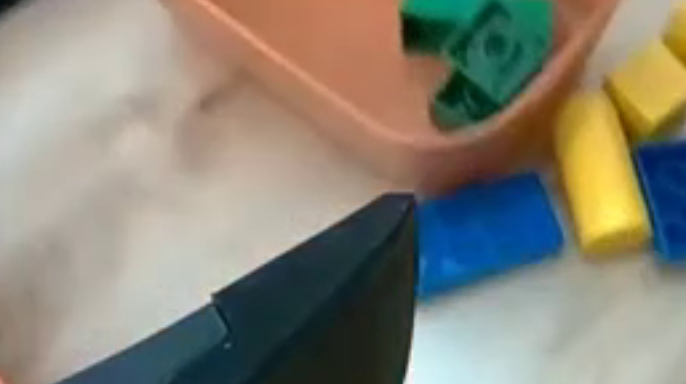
<question>How far does the green blocks @ (x=476, y=41) lie from the point of view of this shot? (Unit: cm) Reply in plain English.</question>
<answer>Roughly 34.5 cm.</answer>
<question>Tell me the distance from the viewpoint to pixel (x=380, y=233). (Unit: cm) Reply in plain English.</question>
<answer>Roughly 9.4 cm.</answer>
<question>Can you tell if pixel (x=543, y=140) is more than 20 cm away from the camera?</question>
<answer>Yes.</answer>
<question>Tell me the distance from the viewpoint to pixel (x=439, y=332). (Unit: cm) Reply in plain English.</question>
<answer>34.0 cm, roughly.</answer>
<question>Say the depth of pixel (x=217, y=28). (Unit: cm) Reply in plain English.</question>
<answer>It's 33.8 cm away.</answer>
